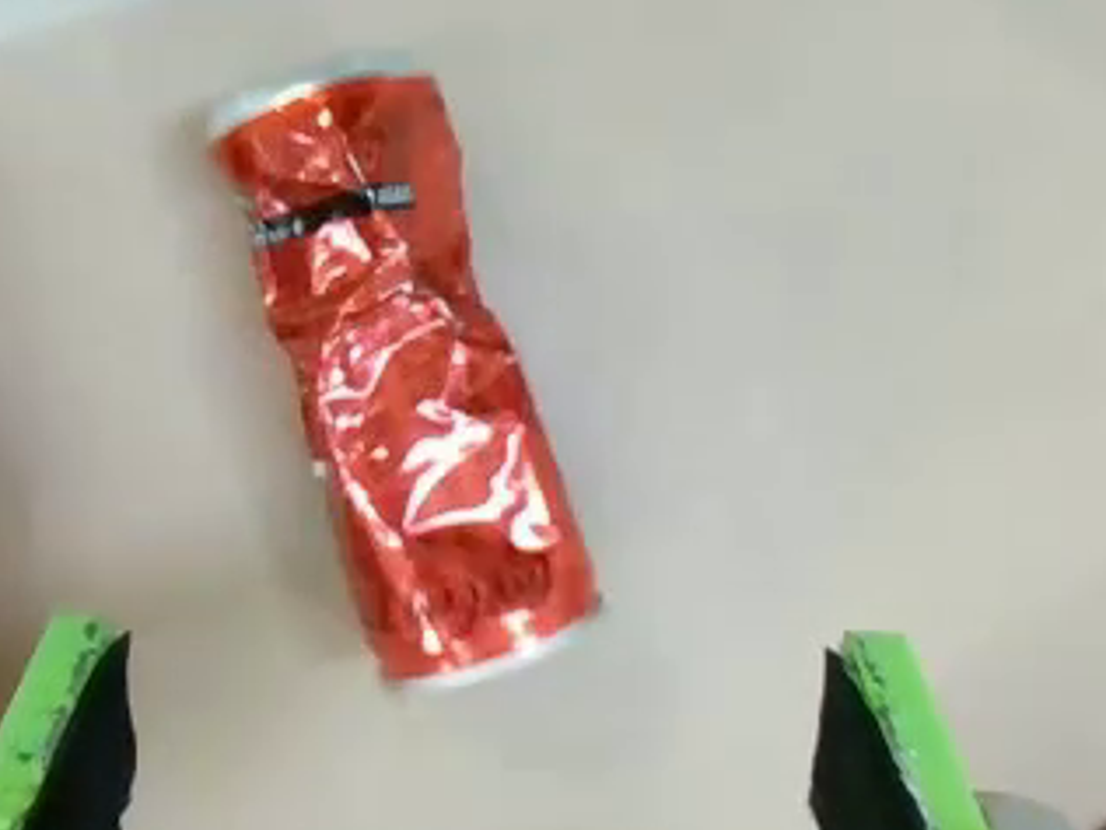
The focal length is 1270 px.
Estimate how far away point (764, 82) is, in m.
0.316
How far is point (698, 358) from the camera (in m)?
0.309
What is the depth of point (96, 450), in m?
0.280
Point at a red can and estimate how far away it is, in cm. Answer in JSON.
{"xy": [407, 376], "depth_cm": 24.4}
